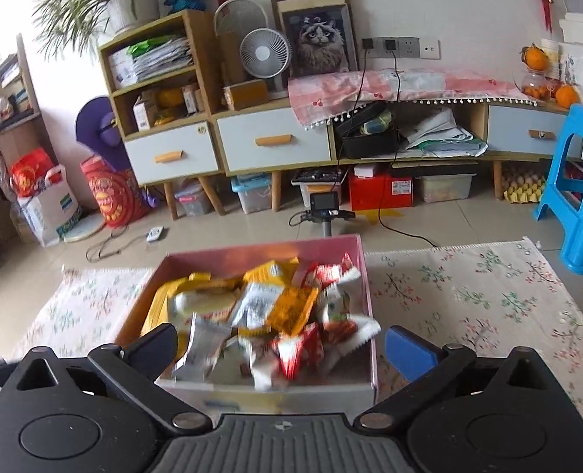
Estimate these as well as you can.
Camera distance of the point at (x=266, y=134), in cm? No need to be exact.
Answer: About 101 cm.
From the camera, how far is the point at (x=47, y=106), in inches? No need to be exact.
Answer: The camera is 50 in from the point at (x=47, y=106).
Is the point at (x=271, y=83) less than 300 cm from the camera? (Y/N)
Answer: Y
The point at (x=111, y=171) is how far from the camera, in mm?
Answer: Depth: 1215 mm.
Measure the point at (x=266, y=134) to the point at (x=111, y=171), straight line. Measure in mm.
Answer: They're about 728 mm apart.
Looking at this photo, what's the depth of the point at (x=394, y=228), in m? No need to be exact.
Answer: Roughly 1.00 m from the viewpoint.
